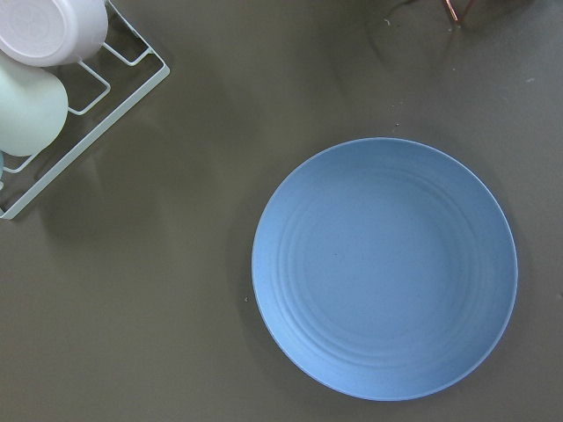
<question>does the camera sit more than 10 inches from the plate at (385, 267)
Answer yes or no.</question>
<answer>Yes</answer>
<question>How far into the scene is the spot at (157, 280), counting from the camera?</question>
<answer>15.7 inches</answer>
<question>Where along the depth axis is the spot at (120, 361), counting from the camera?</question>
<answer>15.4 inches</answer>
